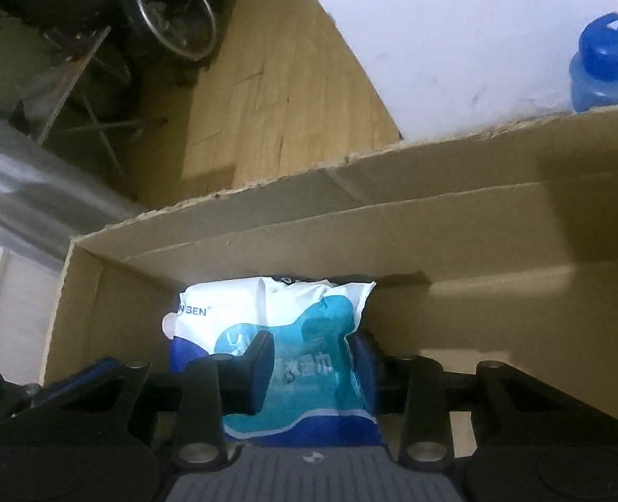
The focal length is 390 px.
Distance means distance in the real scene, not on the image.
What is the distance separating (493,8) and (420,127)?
27.6cm

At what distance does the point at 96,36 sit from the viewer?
1.096m

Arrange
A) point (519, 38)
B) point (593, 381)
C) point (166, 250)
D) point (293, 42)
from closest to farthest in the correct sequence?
point (593, 381)
point (166, 250)
point (519, 38)
point (293, 42)

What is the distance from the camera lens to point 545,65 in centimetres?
48.0

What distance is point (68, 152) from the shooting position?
113.5 cm

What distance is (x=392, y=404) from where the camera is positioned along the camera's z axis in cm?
9.4

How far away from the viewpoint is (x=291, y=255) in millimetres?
177

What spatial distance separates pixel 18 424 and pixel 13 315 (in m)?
0.517

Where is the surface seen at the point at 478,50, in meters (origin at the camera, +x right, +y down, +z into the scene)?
(0.251, -0.299, 0.490)

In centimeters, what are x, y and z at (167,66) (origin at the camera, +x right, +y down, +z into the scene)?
(-63.5, -82.8, 153.7)

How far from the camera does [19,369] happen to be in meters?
0.423

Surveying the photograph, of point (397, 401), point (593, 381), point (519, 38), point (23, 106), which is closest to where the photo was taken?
point (397, 401)

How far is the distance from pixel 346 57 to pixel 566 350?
3.582ft

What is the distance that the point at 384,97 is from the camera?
0.614 m

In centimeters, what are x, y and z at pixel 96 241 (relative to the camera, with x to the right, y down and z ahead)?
(-11.5, -0.5, 19.0)

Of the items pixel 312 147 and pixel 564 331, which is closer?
pixel 564 331

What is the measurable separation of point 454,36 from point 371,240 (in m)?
0.477

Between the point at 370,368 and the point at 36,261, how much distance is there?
0.549 metres

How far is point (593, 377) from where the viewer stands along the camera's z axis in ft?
0.438

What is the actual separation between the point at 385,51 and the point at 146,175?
3.591ft

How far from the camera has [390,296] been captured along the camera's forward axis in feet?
0.654

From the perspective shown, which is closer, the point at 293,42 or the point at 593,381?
the point at 593,381

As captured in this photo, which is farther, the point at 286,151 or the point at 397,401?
the point at 286,151
